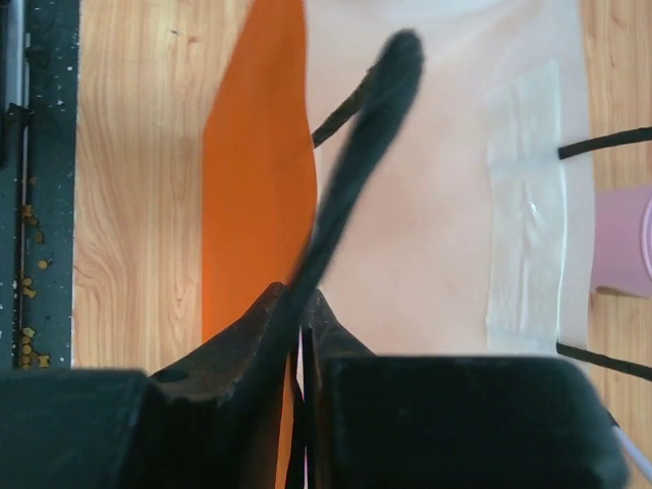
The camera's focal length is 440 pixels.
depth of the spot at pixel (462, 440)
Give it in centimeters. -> Roughly 3.1cm.
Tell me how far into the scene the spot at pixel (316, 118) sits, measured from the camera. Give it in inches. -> Roughly 16.2in.
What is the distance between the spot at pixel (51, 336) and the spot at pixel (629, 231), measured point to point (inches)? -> Roughly 19.4in.
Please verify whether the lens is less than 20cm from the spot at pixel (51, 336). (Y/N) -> N.
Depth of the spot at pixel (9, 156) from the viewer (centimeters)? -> Roughly 31.7cm.
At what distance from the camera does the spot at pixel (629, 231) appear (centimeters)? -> Roughly 38.7cm.
